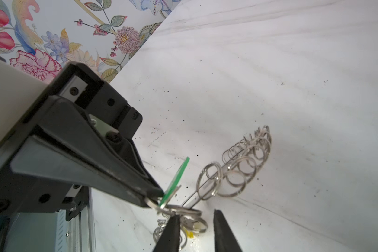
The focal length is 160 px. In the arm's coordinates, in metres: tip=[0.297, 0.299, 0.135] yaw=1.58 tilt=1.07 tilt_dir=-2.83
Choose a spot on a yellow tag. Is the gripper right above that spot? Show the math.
Yellow tag: at (190, 234)
Where the gripper would land: (242, 223)
Offset right in the picture: about -0.074 m
Offset up in the picture: about -0.011 m
Picture right, in the arm's axes = (cos(yaw), sin(yaw)) = (cos(1.58), sin(1.58)) = (-0.009, 1.000)
Picture up, in the arm's axes = (-sin(yaw), cos(yaw)) = (-1.000, -0.009)
Move = offset right * picture right + offset up * picture up = -0.074 * (-0.009, 1.000) + (-0.011) * (-1.000, -0.009) = (0.012, -0.074) m
Target = tip + move = (0.297, 0.299) + (0.012, -0.074) = (0.309, 0.225) m
Length of the move = sqrt(0.012^2 + (-0.074)^2) = 0.075 m
Lined up (within 0.02 m)? 0.075 >= 0.02, so no
